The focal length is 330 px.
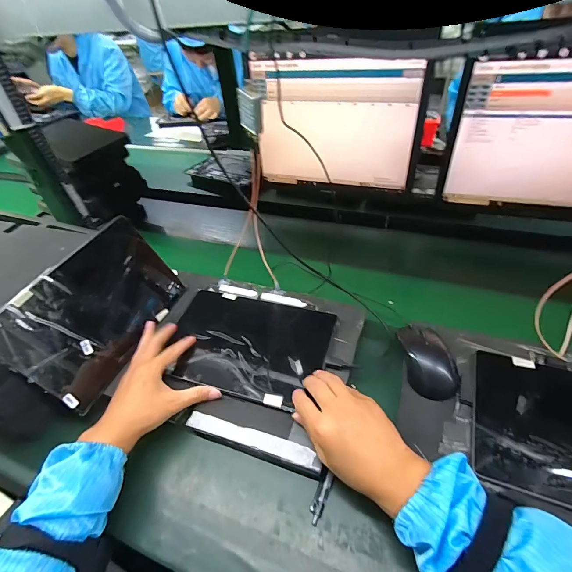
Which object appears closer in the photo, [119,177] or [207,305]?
[207,305]

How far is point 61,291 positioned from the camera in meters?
0.47

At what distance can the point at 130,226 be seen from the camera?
0.53 m

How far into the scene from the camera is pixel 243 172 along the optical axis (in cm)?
98.9

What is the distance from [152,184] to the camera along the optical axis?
896mm

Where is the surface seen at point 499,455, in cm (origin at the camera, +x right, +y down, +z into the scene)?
(23.7, 18.7, 36.9)

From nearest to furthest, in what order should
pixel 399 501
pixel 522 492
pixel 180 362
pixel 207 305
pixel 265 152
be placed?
pixel 399 501
pixel 522 492
pixel 180 362
pixel 207 305
pixel 265 152

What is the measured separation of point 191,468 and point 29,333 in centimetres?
27.1

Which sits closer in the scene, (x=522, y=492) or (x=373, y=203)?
(x=522, y=492)

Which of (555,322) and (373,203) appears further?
(373,203)

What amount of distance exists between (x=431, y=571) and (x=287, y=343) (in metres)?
0.51

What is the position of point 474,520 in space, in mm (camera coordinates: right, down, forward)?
(159, 197, 280)

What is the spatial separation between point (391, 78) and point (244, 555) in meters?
0.74

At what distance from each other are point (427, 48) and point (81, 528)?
56.8 cm

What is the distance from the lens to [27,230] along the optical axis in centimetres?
58.7

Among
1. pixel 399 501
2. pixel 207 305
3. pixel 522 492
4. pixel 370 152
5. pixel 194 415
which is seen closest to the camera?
pixel 399 501

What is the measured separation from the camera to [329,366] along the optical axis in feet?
1.54

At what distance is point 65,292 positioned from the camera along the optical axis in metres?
0.47

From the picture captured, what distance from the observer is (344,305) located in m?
0.55

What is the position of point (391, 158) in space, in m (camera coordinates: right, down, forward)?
(0.216, -0.262, 0.685)

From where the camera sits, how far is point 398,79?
59.2cm

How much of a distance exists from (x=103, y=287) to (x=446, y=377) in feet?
1.67

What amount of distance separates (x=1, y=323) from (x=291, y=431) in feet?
1.24
